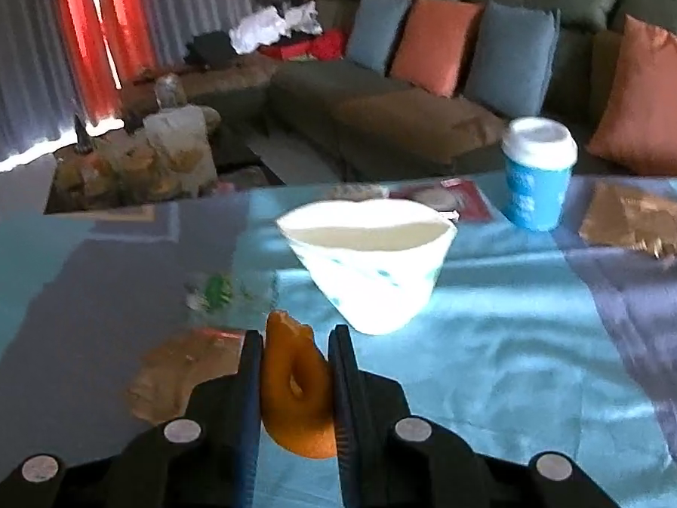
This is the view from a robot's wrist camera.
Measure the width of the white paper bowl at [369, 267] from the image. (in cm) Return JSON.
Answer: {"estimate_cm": 7.8}
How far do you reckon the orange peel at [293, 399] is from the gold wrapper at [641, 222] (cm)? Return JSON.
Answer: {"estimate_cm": 33.8}
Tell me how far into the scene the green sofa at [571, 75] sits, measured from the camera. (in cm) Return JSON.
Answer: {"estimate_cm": 127.7}
